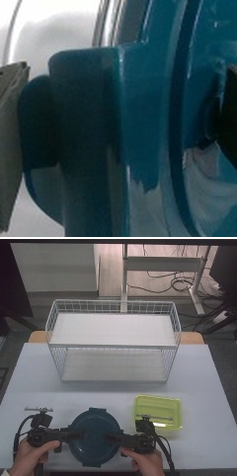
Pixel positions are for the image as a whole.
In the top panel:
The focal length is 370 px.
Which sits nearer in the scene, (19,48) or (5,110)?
(5,110)

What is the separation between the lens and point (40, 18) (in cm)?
16.7

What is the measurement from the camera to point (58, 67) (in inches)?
3.31

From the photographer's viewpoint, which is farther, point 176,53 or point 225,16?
point 225,16

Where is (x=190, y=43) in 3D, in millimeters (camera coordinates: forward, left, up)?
(98, -19, 20)

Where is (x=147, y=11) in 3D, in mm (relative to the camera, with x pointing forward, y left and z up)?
(85, -7, 25)

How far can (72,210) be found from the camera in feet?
0.306

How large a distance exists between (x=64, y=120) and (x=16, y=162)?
1.7 cm

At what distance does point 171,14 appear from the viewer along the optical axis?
92 millimetres

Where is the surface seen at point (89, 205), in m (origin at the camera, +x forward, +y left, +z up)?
(0.090, 0.007, -0.021)

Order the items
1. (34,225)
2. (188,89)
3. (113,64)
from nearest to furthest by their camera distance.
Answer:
(113,64) → (188,89) → (34,225)

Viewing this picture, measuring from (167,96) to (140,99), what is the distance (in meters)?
0.013

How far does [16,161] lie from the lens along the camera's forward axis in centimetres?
9.2

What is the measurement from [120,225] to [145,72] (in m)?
0.036

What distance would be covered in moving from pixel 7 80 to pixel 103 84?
0.095 feet

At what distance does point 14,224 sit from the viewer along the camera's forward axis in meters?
0.146

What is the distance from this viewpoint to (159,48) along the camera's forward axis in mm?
89

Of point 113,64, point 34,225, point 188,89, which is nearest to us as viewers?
point 113,64

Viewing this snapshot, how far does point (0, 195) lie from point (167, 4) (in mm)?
59

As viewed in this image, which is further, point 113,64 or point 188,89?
point 188,89

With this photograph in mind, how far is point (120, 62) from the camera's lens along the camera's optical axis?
0.256 ft

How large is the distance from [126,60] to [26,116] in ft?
0.107

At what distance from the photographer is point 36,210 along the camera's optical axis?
154 mm
